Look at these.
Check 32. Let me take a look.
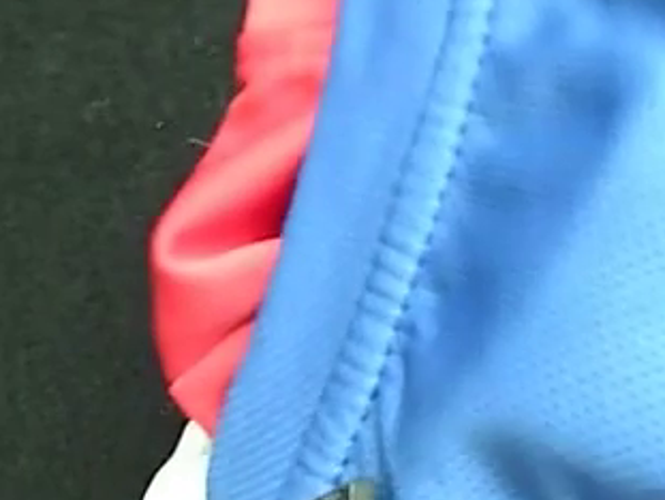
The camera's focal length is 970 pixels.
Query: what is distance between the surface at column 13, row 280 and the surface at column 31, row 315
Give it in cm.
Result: 1.1
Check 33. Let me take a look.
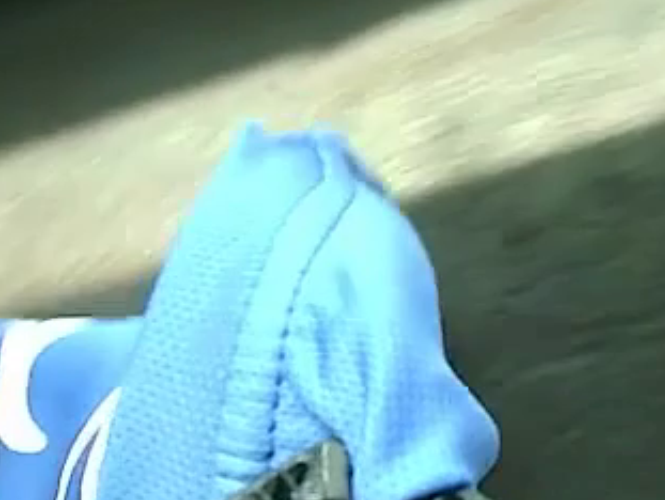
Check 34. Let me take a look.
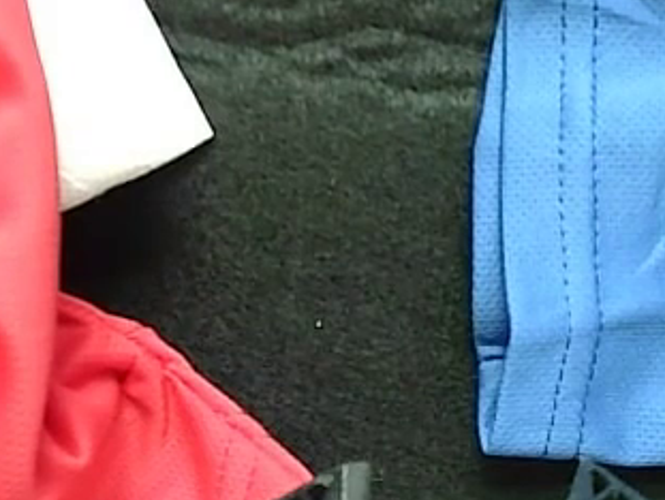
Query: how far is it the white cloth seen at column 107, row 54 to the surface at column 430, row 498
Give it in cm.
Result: 9.8
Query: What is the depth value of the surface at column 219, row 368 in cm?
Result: 18.6
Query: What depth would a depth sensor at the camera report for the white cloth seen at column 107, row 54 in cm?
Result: 17.5
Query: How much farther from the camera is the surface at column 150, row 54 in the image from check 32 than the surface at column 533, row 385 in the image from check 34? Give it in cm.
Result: 7.7
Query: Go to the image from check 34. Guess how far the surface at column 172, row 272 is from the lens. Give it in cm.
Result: 18.8
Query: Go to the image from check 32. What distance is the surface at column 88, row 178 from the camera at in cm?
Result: 25.5
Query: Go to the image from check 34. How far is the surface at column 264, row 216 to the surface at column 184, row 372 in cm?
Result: 3.2
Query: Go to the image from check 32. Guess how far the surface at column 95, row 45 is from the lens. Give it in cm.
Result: 25.8
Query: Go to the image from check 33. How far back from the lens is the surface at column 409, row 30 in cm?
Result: 34.2
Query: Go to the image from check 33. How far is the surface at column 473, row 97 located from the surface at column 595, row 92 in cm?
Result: 4.1
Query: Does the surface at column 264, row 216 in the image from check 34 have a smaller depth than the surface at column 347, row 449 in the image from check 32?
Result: No
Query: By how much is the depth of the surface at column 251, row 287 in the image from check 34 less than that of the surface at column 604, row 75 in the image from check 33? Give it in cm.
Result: 13.7
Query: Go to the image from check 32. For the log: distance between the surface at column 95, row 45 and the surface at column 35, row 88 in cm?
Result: 2.1
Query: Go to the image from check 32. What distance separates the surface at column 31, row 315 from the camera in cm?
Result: 25.7
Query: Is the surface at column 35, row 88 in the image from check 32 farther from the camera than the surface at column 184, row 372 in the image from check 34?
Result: Yes
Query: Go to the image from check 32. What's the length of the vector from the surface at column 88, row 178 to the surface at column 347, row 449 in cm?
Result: 14.3
